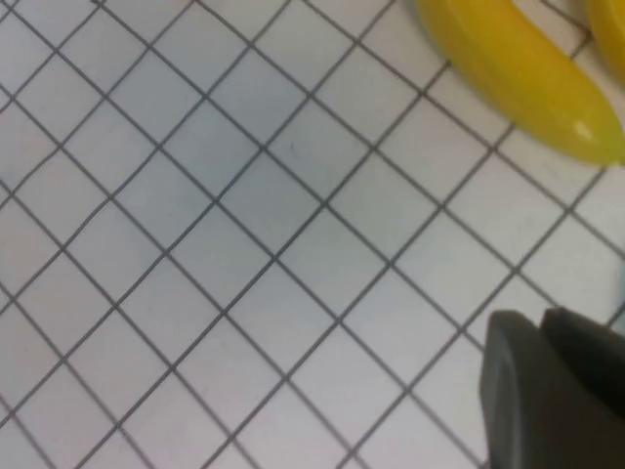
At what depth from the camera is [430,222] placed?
32.3 cm

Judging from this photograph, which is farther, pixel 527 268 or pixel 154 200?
pixel 154 200

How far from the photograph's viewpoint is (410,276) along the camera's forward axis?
31.9 cm

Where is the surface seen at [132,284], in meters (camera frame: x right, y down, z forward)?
(-0.103, 0.022, 0.345)

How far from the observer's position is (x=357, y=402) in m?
0.311

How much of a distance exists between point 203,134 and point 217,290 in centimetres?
9.5

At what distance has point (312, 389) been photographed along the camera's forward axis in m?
0.317

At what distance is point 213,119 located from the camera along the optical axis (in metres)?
0.357

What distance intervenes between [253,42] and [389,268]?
162mm

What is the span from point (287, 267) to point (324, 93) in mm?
105

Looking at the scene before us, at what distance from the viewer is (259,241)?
338 mm

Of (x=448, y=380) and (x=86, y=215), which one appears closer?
(x=448, y=380)

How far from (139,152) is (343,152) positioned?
0.124 meters

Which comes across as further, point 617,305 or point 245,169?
point 245,169

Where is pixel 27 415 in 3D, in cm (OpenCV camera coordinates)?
(-15.9, 9.5, 33.6)

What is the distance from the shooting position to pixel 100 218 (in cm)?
35.6

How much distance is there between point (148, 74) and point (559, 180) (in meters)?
0.248

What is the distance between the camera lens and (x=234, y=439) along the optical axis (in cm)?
31.6

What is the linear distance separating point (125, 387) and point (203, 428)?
0.051m

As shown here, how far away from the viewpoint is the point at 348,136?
341 millimetres

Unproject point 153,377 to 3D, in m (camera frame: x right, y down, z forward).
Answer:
(-0.087, 0.073, 0.332)
